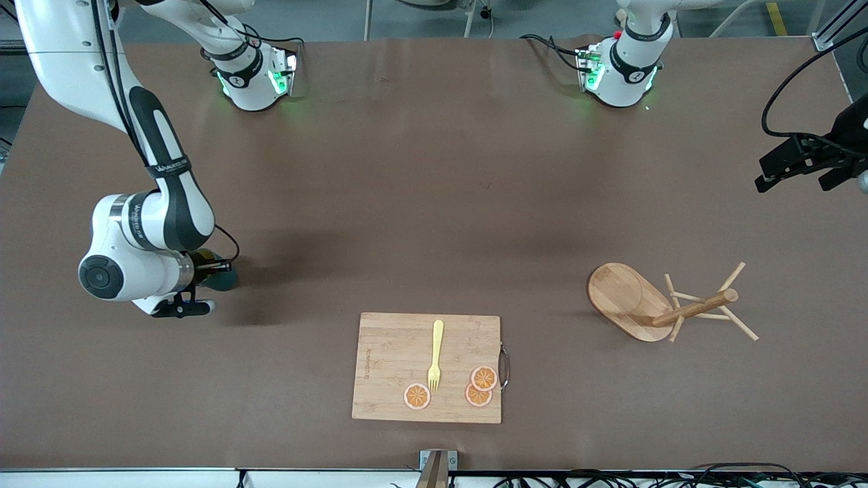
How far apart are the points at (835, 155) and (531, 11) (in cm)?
227.5
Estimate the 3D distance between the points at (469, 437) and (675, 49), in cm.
125.7
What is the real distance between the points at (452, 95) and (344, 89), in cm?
32.0
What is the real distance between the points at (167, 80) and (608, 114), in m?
1.298
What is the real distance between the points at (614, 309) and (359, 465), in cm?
68.1
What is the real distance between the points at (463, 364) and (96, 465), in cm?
82.4
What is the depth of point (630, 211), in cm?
115.8
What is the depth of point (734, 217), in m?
1.152
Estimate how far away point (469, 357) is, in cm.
102.7
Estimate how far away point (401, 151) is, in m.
1.236
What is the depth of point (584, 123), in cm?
125.7
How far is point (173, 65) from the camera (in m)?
1.351
